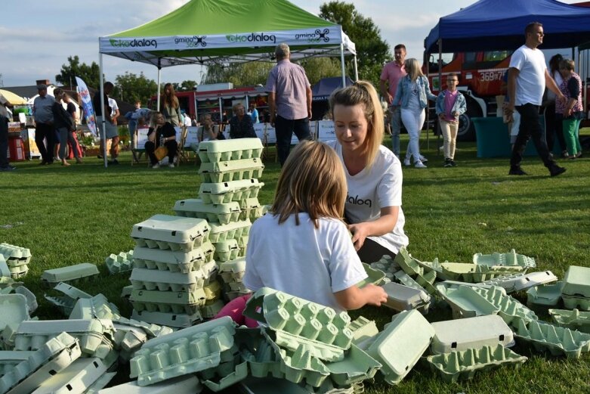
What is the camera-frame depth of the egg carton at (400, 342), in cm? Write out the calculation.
Opposite edges: (424, 317), (381, 372)
Physical size across the view ≈ 30.7 cm
Apparent size = √((424 − 381)² + (372 − 317)²) = 70 px
Focal length ≈ 550 px
Depth = focal length × physical size / apparent size = 550 × 30.7 / 70 = 241.2 cm
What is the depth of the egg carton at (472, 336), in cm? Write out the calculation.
Opposite edges: (431, 342), (513, 334)
Physical size across the view ≈ 38.4 cm
Apparent size = √((513 − 431)² + (342 − 334)²) = 82 px
Depth = focal length × physical size / apparent size = 550 × 38.4 / 82 = 257.6 cm
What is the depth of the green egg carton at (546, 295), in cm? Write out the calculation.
Opposite edges: (526, 299), (561, 293)
Physical size across the view ≈ 20.9 cm
Apparent size = √((561 − 526)² + (299 − 293)²) = 36 px
Depth = focal length × physical size / apparent size = 550 × 20.9 / 36 = 319.3 cm
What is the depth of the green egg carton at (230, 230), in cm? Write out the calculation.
Opposite edges: (210, 233), (250, 229)
Physical size across the view ≈ 26.0 cm
Apparent size = √((250 − 210)² + (233 − 229)²) = 40 px
Depth = focal length × physical size / apparent size = 550 × 26.0 / 40 = 357.5 cm
